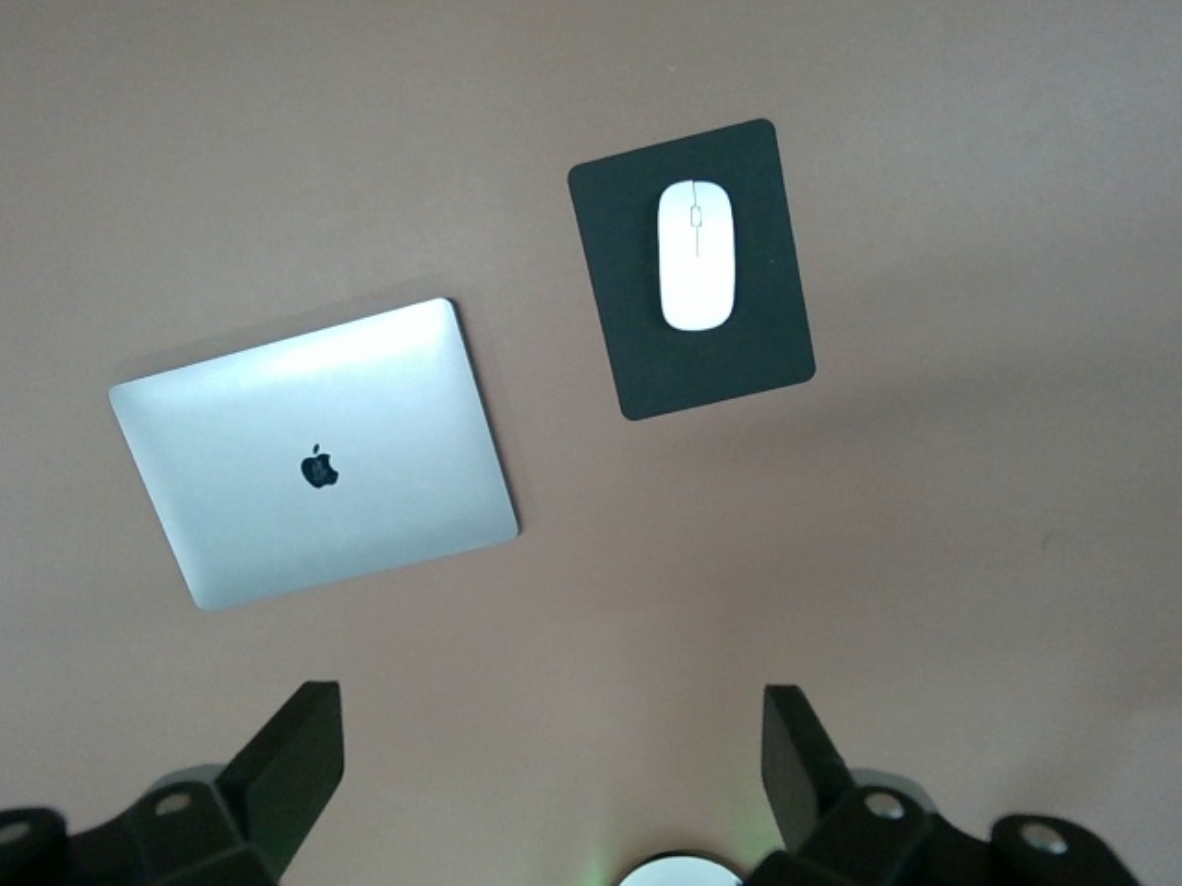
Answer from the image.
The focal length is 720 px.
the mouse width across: 57 mm
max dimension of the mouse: 113 mm
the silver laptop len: 303 mm
